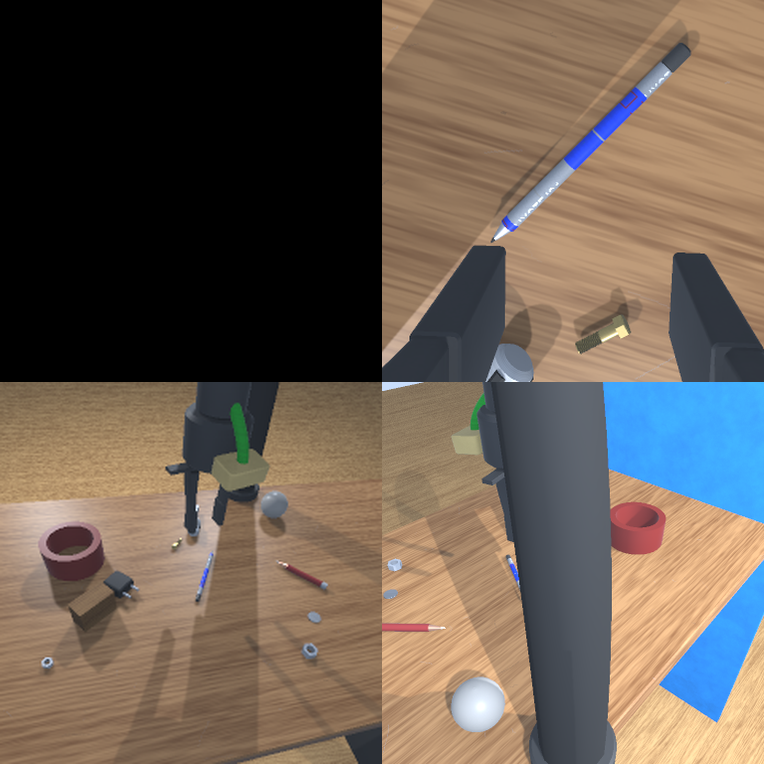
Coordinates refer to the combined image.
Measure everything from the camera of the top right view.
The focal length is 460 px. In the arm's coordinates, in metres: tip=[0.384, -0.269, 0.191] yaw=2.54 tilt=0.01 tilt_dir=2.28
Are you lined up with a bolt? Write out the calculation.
Bolt: pixel (605, 334)
Spot straight below the gripper: (588, 192)
Gap right in the picture ≈ 0.010 m
Gap up in the picture ≈ -0.066 m
Picture right, in the arm's axes = (cos(yaw), sin(yaw)) = (cos(2.54), sin(2.54)) = (-0.824, 0.566)
Picture up, in the arm's axes = (-sin(yaw), cos(yaw)) = (-0.566, -0.824)
Move = gap right × picture right + gap up × picture up = 0.010 × (-0.824, 0.566) + (-0.066) × (-0.566, -0.824) = (0.029, 0.060) m
New position = tip + move = (0.384, -0.269) + (0.029, 0.060) = (0.413, -0.209) m
Distance to move = √(0.029² + 0.060²) = 0.067 m
Lined up (within 0.02 m)? 0.067 ≥ 0.02, so no
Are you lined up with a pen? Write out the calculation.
Pen: pixel (593, 139)
Spot straight below the gripper: (588, 192)
Gap right in the picture ≈ 0.001 m
Gap up in the picture ≈ 0.026 m
Picture right, in the arm's axes = (cos(yaw), sin(yaw)) = (cos(2.54), sin(2.54)) = (-0.824, 0.566)
Picture up, in the arm's axes = (-sin(yaw), cos(yaw)) = (-0.566, -0.824)
Move = gap right × picture right + gap up × picture up = 0.001 × (-0.824, 0.566) + 0.026 × (-0.566, -0.824) = (-0.016, -0.021) m
New position = tip + move = (0.384, -0.269) + (-0.016, -0.021) = (0.368, -0.290) m
Distance to move = √((-0.016)² + (-0.021)²) = 0.026 m
Lined up (within 0.02 m)? 0.026 ≥ 0.02, so no
